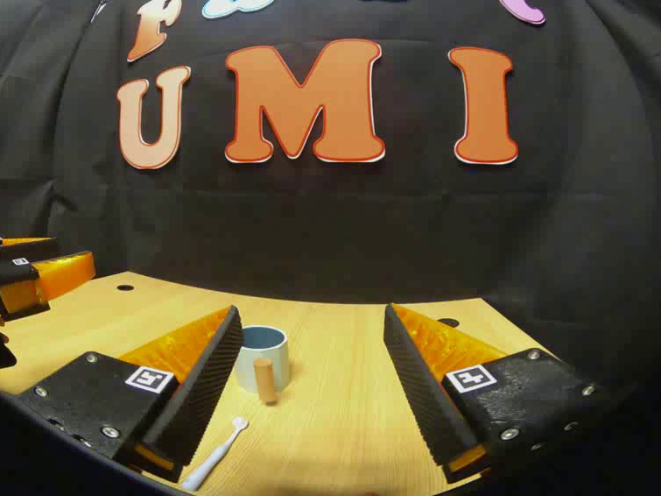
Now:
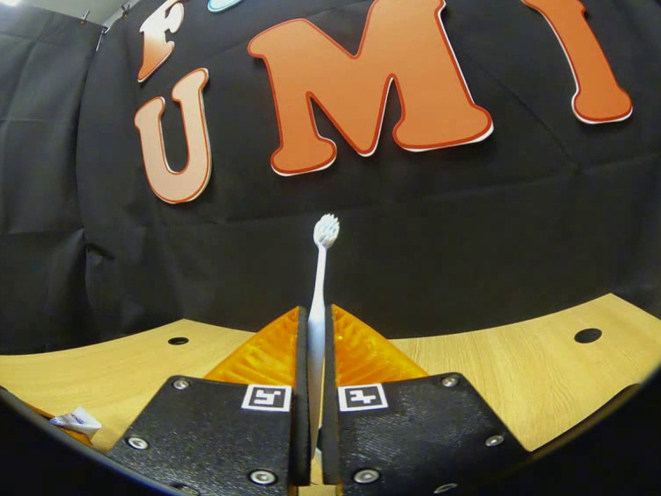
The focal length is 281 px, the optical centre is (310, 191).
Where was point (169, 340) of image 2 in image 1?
[117, 287]
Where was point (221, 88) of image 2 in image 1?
[198, 86]
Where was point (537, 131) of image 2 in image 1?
[422, 160]
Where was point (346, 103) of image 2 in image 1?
[286, 119]
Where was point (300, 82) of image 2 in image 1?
[257, 97]
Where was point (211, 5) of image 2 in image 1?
[205, 10]
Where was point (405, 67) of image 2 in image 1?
[333, 100]
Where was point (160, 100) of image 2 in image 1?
[145, 82]
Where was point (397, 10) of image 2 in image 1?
[341, 54]
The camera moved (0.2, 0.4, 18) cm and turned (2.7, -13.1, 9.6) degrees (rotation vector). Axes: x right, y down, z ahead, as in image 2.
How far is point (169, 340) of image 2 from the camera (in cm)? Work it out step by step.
Match in image 1: (117, 287)
Lens distortion: too large to triangulate
Depth by eye ~ 53.5 cm
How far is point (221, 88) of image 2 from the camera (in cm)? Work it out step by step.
Match in image 1: (198, 86)
Lens distortion: too large to triangulate
Depth by eye ~ 50.7 cm
